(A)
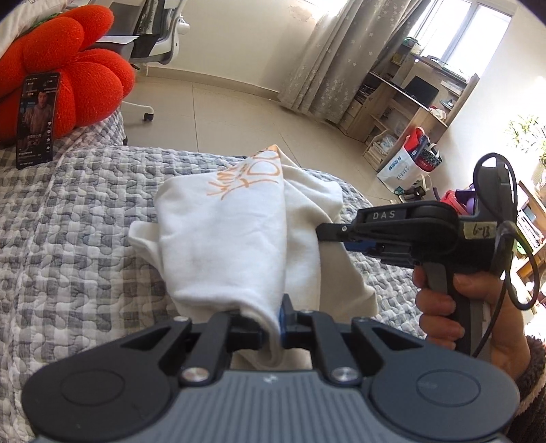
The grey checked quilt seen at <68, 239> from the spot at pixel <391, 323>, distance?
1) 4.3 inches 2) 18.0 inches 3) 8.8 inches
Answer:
2) 18.0 inches
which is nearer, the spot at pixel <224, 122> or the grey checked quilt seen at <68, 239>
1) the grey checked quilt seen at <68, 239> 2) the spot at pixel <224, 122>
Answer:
1) the grey checked quilt seen at <68, 239>
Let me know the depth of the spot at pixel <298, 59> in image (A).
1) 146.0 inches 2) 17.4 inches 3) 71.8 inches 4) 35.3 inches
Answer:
3) 71.8 inches
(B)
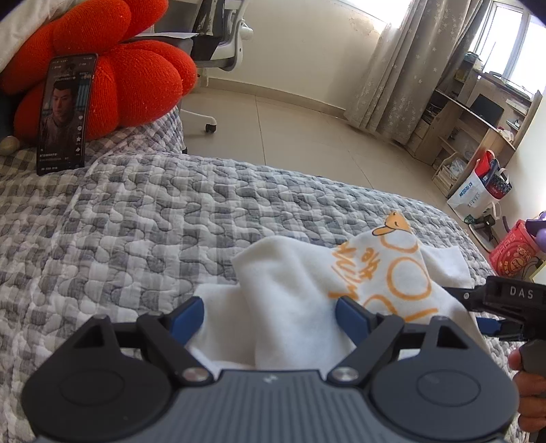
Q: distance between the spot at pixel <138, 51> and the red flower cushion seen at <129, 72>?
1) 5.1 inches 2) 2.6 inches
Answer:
2) 2.6 inches
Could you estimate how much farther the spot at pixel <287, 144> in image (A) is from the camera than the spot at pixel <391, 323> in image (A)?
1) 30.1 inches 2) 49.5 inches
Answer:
2) 49.5 inches
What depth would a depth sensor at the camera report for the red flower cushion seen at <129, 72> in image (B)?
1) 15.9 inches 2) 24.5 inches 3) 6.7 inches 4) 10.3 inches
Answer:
4) 10.3 inches
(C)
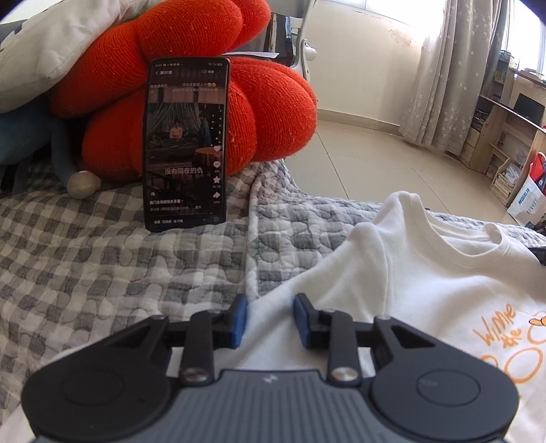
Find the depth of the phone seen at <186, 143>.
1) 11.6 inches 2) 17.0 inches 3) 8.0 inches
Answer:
3) 8.0 inches
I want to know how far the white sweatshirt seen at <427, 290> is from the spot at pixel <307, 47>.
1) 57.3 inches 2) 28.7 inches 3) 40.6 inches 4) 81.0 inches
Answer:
3) 40.6 inches
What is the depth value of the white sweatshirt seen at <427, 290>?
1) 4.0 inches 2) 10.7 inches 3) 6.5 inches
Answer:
3) 6.5 inches
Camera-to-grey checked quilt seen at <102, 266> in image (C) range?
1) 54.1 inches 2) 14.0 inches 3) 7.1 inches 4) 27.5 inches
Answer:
3) 7.1 inches
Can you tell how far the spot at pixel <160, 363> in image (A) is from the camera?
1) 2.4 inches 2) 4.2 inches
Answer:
1) 2.4 inches
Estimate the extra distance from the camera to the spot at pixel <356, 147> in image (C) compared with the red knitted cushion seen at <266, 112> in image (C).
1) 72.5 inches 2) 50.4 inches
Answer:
2) 50.4 inches
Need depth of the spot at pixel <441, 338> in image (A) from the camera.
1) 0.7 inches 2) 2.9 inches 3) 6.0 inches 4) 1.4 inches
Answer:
3) 6.0 inches
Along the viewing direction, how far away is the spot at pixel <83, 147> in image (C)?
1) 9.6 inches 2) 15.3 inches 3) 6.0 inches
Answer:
1) 9.6 inches
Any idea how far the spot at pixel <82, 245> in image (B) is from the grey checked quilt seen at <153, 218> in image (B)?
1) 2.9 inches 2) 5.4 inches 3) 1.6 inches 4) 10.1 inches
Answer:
1) 2.9 inches
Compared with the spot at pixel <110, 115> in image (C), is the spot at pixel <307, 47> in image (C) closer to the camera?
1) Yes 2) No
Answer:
2) No
